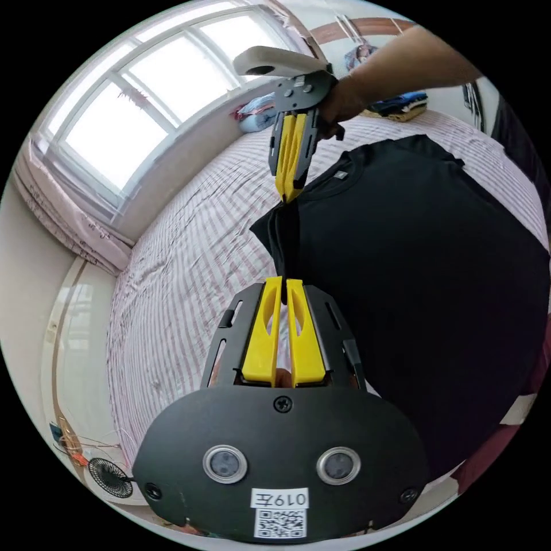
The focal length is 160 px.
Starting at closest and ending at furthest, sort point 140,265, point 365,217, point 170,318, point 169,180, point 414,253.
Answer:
point 414,253 < point 365,217 < point 170,318 < point 140,265 < point 169,180

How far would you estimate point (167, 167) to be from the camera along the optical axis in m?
1.319

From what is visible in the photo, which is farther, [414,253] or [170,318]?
[170,318]

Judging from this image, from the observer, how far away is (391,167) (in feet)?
1.140

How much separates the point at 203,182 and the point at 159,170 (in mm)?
905

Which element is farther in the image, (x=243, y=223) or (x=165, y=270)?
(x=165, y=270)

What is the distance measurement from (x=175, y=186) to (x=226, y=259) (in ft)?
5.750

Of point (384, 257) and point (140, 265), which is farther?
point (140, 265)

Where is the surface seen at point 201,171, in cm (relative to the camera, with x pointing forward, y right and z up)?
(143.7, -86.9, 123.5)

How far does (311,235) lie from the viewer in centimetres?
39.7

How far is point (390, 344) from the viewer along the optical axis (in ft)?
0.776

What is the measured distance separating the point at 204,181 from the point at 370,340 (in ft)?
4.947

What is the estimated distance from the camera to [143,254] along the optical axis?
1.157 meters

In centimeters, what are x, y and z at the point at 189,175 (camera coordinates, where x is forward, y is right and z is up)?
(148.4, -105.6, 125.2)

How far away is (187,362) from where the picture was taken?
1.430 ft

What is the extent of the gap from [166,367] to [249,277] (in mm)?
474

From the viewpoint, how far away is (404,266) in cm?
26.5

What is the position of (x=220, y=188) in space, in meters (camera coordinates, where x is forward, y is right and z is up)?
(0.840, -0.348, 0.559)

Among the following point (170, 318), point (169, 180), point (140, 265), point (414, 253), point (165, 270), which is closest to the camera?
point (414, 253)

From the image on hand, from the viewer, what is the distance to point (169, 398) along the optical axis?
0.403 meters

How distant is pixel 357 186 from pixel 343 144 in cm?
33.9

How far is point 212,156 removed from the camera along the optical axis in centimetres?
147.5

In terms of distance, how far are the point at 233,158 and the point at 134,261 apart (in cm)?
137.2
